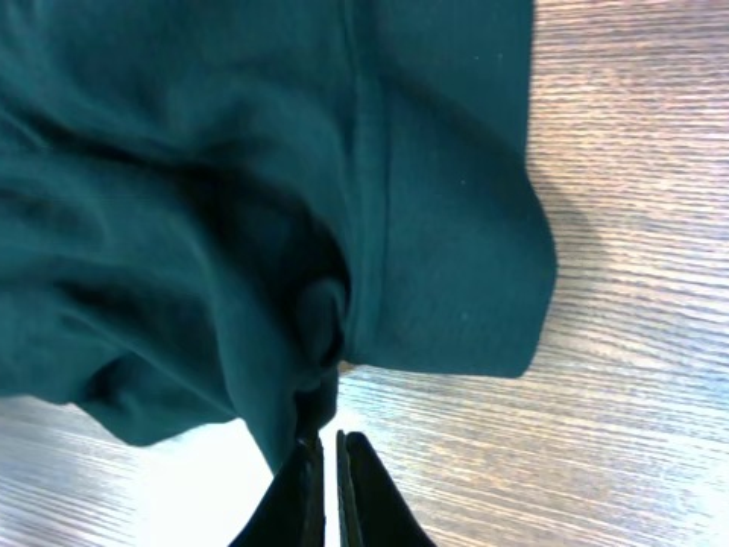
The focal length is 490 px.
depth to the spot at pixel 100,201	21.2 cm
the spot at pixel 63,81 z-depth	20.4 cm
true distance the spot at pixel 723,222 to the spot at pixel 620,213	3.0 cm
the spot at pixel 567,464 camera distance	19.4 cm
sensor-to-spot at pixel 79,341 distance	24.1 cm
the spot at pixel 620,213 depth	17.1 cm
